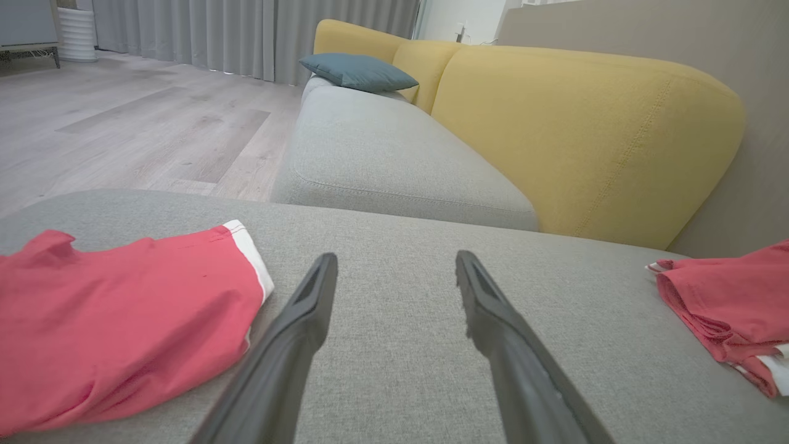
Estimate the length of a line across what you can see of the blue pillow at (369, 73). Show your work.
True size: about 64.1 cm
Edge pixels: (301, 59), (417, 84)
Apparent size = sqrt((417 - 301)^2 + (84 - 59)^2) = 119 px
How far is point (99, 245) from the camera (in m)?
0.235
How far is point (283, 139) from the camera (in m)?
1.685
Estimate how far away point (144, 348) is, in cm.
14.0
